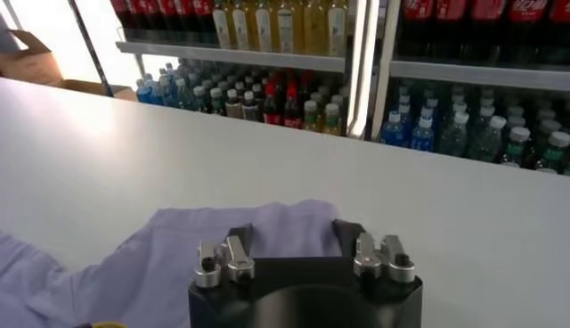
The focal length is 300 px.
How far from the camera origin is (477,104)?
82.8 centimetres

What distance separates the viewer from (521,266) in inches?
7.63

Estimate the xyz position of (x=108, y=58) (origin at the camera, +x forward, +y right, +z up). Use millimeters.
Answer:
(2101, -1292, 782)

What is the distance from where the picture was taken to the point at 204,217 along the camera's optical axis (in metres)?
0.245

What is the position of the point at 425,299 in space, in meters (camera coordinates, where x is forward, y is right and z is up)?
(0.180, 0.084, -0.081)

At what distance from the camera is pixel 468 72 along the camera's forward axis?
26.96 inches

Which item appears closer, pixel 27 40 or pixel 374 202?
pixel 374 202

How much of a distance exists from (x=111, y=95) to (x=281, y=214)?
3.962 feet

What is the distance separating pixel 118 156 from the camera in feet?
1.077

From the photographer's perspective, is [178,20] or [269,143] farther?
[178,20]

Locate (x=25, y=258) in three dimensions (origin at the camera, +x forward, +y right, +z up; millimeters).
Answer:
(220, -197, -68)

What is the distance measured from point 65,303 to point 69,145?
0.762 feet

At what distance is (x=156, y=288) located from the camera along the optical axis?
0.642 feet

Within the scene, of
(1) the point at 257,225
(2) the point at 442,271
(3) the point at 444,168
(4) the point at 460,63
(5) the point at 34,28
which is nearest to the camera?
(2) the point at 442,271

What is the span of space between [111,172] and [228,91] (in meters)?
0.772

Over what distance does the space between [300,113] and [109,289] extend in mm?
810

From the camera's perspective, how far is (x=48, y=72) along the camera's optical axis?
2.259m

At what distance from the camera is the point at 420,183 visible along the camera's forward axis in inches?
10.37

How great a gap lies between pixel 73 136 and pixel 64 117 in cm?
7.8

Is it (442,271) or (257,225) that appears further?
(257,225)

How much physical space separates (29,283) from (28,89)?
0.476 meters

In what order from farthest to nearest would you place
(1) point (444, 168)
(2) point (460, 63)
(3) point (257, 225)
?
1. (2) point (460, 63)
2. (1) point (444, 168)
3. (3) point (257, 225)

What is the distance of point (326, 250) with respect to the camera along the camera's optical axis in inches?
8.43
